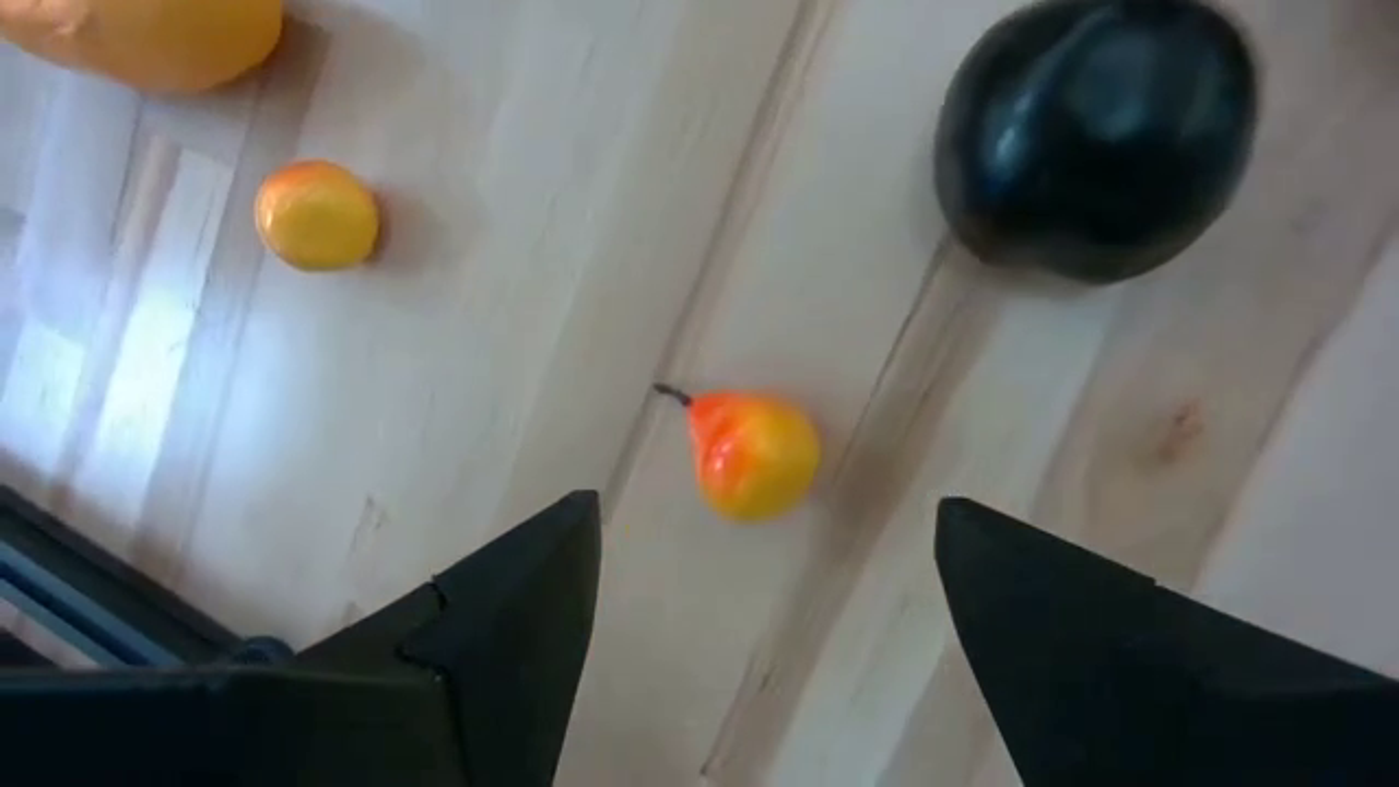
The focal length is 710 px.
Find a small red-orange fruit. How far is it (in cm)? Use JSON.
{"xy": [753, 455], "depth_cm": 16.6}
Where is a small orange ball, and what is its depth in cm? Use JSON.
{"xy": [318, 215], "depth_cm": 20.1}
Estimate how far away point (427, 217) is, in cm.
21.3
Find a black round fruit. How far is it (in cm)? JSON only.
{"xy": [1098, 134], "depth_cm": 12.4}
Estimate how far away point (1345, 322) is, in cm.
15.4
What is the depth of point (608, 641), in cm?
20.6
